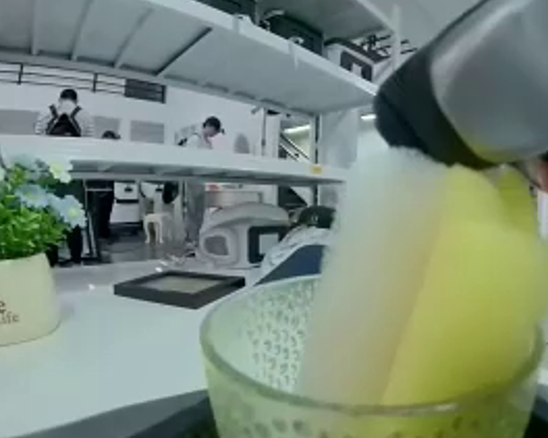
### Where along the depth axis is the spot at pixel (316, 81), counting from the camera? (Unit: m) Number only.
1.32

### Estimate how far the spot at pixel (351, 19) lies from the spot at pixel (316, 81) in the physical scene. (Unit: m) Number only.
0.50

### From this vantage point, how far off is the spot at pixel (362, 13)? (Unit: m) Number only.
1.37

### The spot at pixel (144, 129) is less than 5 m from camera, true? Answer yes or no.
No

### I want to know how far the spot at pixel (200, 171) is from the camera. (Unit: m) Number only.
1.01

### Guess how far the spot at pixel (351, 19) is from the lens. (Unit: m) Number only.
1.45

